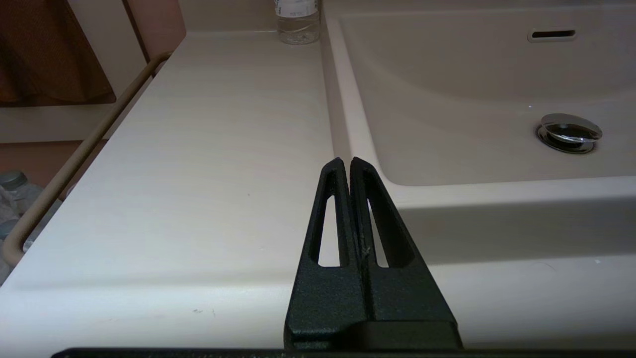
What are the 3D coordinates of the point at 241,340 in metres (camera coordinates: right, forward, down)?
(-0.042, 0.173, 0.084)

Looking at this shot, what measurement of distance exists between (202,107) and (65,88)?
380 mm

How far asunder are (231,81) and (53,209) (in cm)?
22.9

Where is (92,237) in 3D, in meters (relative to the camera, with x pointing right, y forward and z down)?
(-0.160, 0.226, 0.037)

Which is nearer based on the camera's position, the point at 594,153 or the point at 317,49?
the point at 594,153

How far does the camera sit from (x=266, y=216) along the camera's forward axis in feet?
0.789

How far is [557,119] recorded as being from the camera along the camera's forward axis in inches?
16.38

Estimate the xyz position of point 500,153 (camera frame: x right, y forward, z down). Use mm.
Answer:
(213, 375, -37)

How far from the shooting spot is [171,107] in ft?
1.163

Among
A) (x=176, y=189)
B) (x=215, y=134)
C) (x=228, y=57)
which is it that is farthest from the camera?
(x=228, y=57)

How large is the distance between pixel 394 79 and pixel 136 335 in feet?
1.350

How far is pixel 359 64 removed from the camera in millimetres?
429

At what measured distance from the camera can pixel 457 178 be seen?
333mm

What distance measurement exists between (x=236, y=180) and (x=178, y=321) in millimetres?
121

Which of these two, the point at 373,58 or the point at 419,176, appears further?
the point at 373,58

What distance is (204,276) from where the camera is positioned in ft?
0.663

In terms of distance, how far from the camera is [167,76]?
0.412 metres

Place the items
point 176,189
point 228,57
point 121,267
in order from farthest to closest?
point 228,57 → point 176,189 → point 121,267

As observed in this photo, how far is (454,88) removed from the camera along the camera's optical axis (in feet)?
1.485

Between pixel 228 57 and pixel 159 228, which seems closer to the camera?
pixel 159 228

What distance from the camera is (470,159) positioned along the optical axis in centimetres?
36.1

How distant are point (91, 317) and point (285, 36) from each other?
0.442 meters

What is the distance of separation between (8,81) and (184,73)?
380 millimetres
